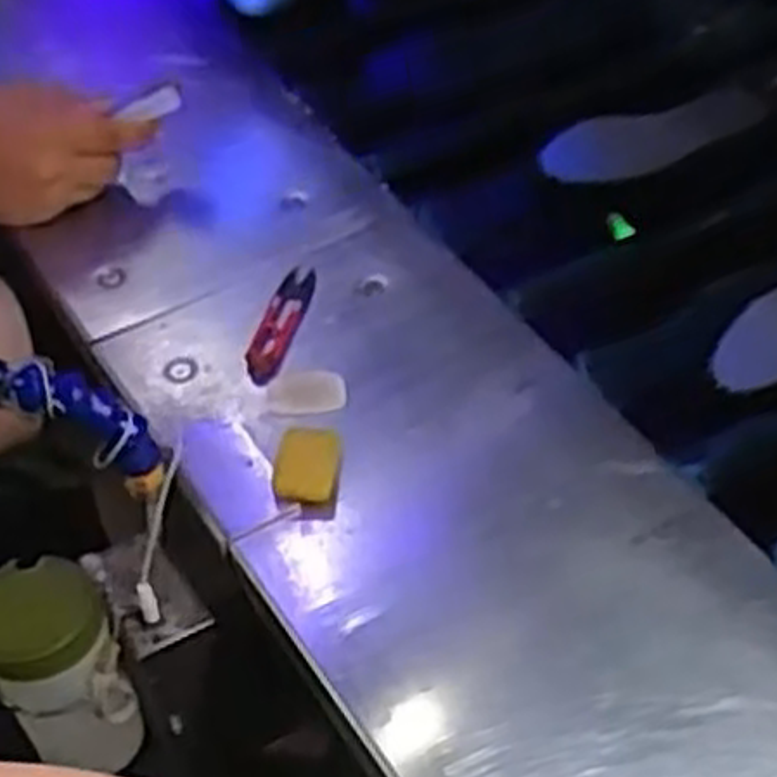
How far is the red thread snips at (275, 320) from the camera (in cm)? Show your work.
Edge pixels: (307, 267), (253, 384)
Actual size ~ 8.1 cm
Size in the image = sqrt((307 - 253)**2 + (384 - 267)**2) = 129 px
Focal length ~ 1250 px
Distance from the camera = focal length * actual size / size in the image = 1250 * 8.1 / 129 = 78.5 cm
